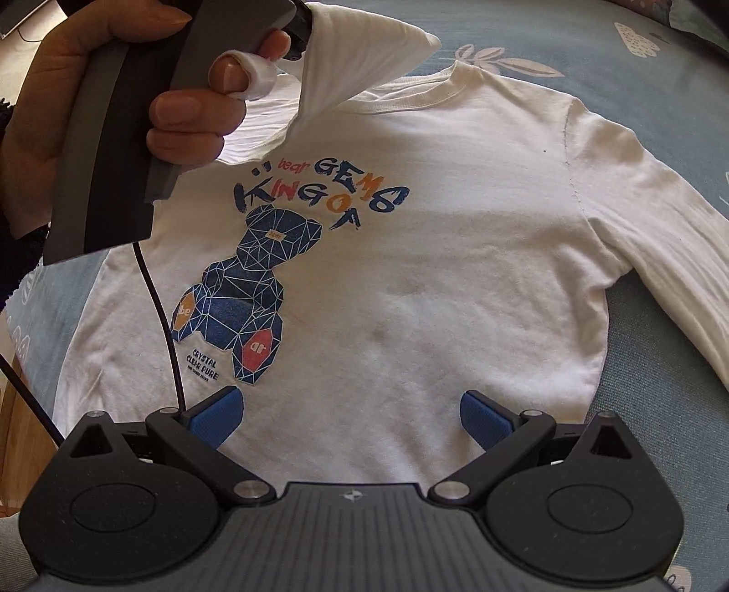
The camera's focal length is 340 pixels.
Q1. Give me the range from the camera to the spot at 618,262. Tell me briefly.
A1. I'd estimate 13.8 centimeters.

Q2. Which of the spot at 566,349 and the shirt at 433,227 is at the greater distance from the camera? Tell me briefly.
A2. The shirt at 433,227.

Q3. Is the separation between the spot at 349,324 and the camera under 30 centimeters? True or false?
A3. true

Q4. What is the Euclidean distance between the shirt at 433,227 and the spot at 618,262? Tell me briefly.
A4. approx 11.0 centimeters

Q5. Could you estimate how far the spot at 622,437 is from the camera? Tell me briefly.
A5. About 6.4 centimeters.

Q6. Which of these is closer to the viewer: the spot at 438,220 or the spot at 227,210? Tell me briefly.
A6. The spot at 438,220 is the nearer one.

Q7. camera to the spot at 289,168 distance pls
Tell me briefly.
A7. About 25.3 centimeters.

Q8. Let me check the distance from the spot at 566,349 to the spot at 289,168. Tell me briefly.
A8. I get 23.4 centimeters.

